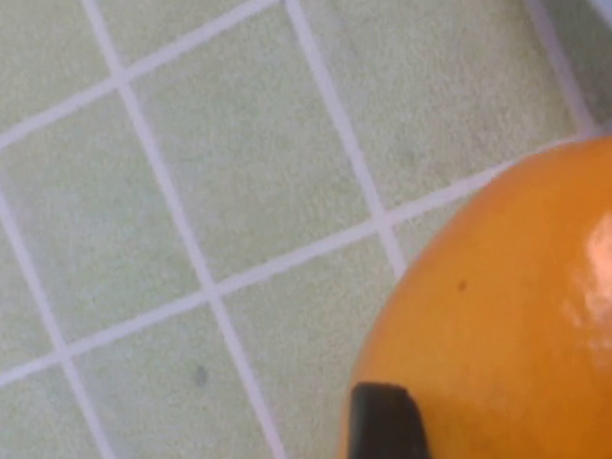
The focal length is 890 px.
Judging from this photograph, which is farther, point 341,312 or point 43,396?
point 43,396

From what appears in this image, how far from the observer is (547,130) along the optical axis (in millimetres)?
157

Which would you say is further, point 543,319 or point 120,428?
point 120,428

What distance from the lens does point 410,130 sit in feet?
0.541

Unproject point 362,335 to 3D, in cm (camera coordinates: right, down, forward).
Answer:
(1.1, 2.1, 17.4)

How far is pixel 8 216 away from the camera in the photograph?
198 millimetres

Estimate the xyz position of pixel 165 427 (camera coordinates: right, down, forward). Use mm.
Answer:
(-31, 43, 192)

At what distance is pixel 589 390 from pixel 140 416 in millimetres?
120

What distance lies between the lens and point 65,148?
19.1 cm

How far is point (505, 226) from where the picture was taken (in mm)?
112

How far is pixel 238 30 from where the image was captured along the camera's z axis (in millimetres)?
174

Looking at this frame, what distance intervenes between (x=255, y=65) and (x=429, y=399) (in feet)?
0.291

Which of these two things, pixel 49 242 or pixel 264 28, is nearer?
pixel 264 28

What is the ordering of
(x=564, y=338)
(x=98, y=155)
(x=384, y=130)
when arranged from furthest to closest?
(x=98, y=155) > (x=384, y=130) > (x=564, y=338)

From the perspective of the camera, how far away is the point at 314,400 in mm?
179

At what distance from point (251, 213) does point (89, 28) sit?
51mm

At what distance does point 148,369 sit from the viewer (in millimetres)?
191

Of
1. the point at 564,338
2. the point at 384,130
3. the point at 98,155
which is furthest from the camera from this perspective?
the point at 98,155

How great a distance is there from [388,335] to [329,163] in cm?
6.0

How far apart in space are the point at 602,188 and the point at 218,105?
0.089 m

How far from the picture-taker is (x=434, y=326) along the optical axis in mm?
111

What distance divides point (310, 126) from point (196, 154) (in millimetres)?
25

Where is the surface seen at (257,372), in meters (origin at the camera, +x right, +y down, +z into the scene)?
(-0.010, 0.030, 0.182)
